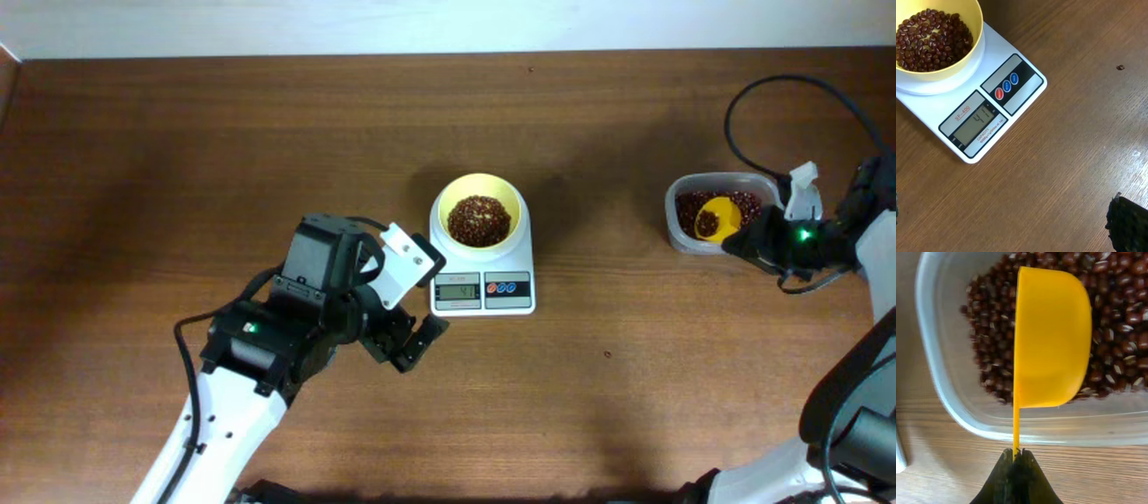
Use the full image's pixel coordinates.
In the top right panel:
Input: to point at the single stray bean @ <1120, 68> how must the gripper move in left right and up down
[centimetres] Leave out the unit. Positive means right and up.
Output: [17.2, 0.1]
Input: Can you confirm the jaws are lined up with the scale @ <976, 125> to within 2 centimetres?
Output: Nope
Input: Which horizontal and vertical shift centers the end effector on the bowl @ <925, 42>? [centimetres] Leave out the unit. Positive means right and up.
Output: [-9.5, 4.4]
Input: The bowl @ <925, 42>: how far in front of the fingers, along the direction the hand points? [centimetres] Leave out the unit.
Output: 21.4
